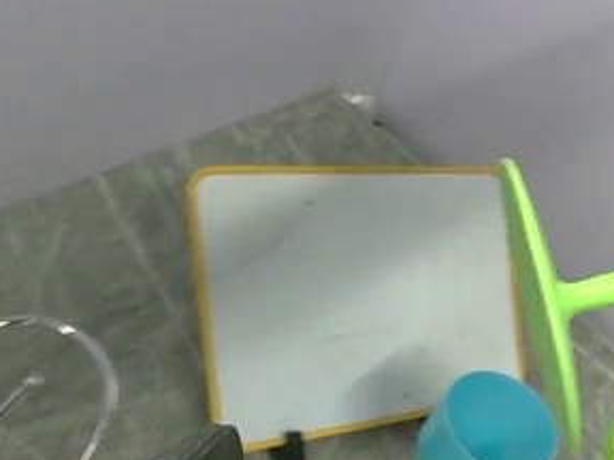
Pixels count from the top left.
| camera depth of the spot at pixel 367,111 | 102 centimetres |
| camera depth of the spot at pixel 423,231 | 71 centimetres |
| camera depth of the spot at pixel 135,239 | 76 centimetres |
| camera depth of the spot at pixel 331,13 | 86 centimetres |
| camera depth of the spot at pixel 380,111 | 103 centimetres |
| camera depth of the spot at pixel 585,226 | 88 centimetres |
